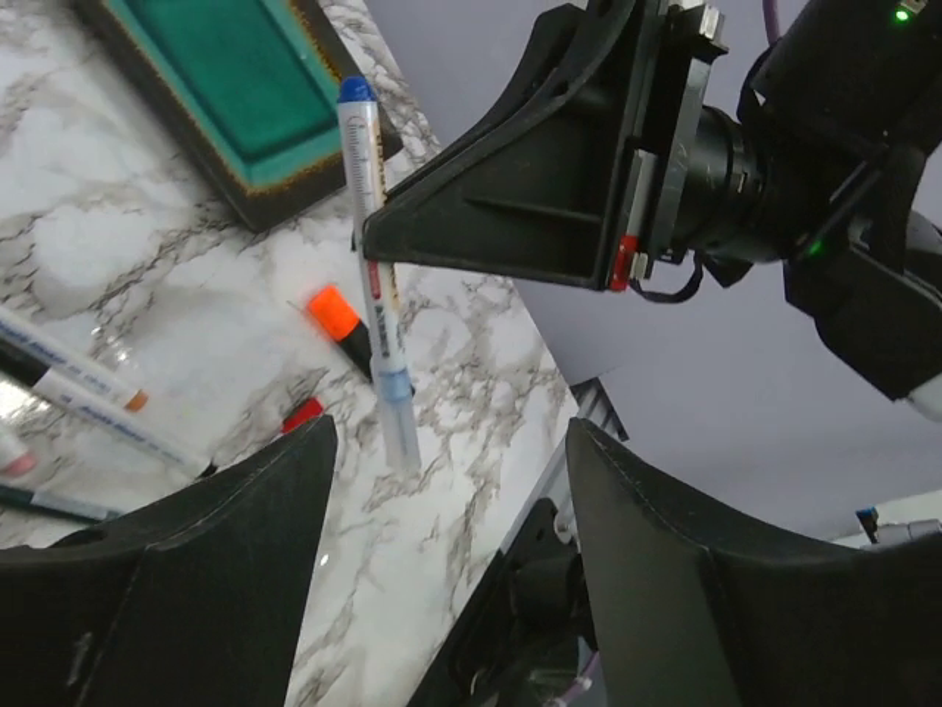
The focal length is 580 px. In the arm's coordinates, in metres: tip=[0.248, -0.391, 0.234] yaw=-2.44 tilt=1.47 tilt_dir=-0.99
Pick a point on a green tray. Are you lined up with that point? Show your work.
Green tray: at (249, 81)
Spot straight below the gripper: (114, 553)
Offset right in the picture ≈ -0.015 m (measured parallel to the ground, though from here the point appears right of the landing spot)
Offset up in the picture ≈ 0.322 m
Picture right, in the arm's axes = (cos(yaw), sin(yaw)) = (cos(-2.44), sin(-2.44)) = (-0.764, -0.645)
Picture up, in the arm's axes = (-sin(yaw), cos(yaw)) = (0.645, -0.764)
Move = offset right × picture right + offset up × picture up = -0.015 × (-0.764, -0.645) + 0.322 × (0.645, -0.764) = (0.219, -0.236) m
Target = tip + move = (0.248, -0.391) + (0.219, -0.236) = (0.467, -0.627) m
Length of the move = √(0.219² + (-0.236)²) = 0.322 m
Lined up (within 0.02 m)? 0.322 ≥ 0.02, so no
